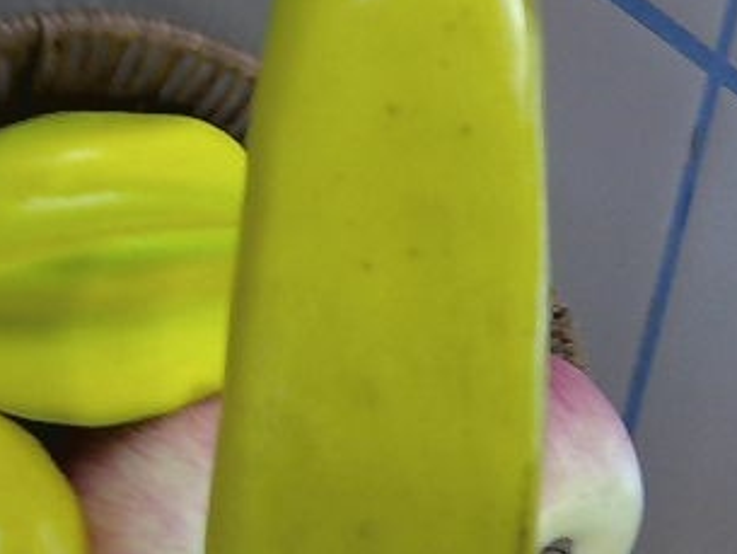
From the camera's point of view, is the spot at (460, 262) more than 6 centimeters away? yes
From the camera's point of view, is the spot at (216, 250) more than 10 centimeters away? yes
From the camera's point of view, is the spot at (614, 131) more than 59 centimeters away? no
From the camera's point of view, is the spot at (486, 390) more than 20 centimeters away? no
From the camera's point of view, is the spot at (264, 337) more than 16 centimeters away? no
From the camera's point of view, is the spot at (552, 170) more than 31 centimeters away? yes
